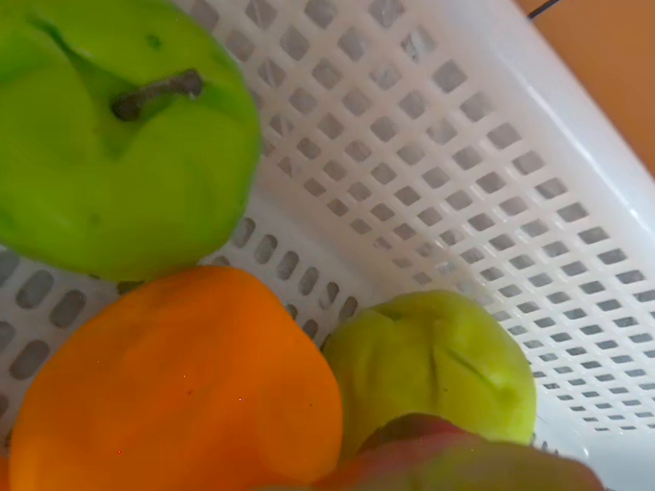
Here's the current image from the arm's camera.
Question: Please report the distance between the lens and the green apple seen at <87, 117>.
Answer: 120 millimeters

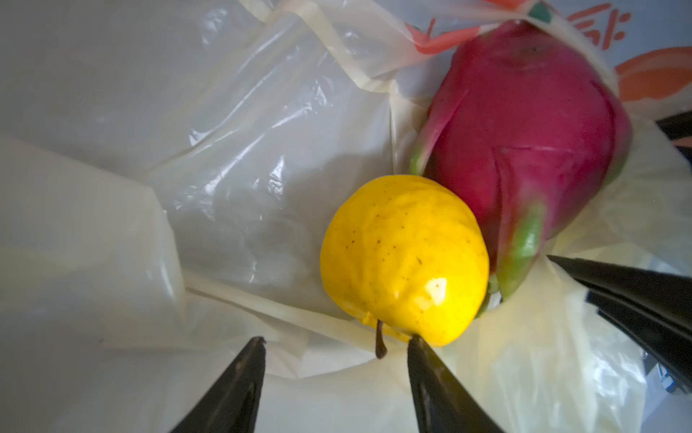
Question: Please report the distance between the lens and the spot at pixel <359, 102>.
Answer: 143 millimeters

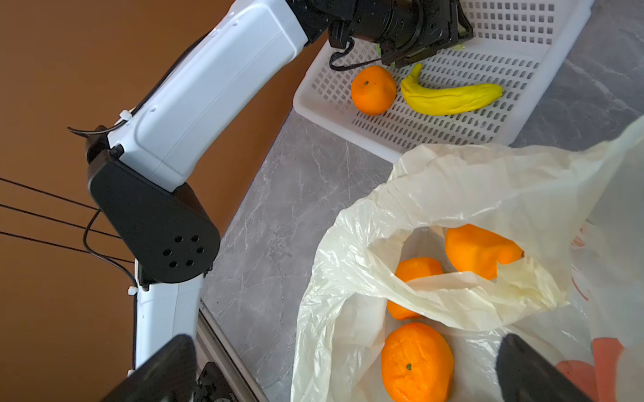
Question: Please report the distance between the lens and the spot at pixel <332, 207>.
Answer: 519 millimeters

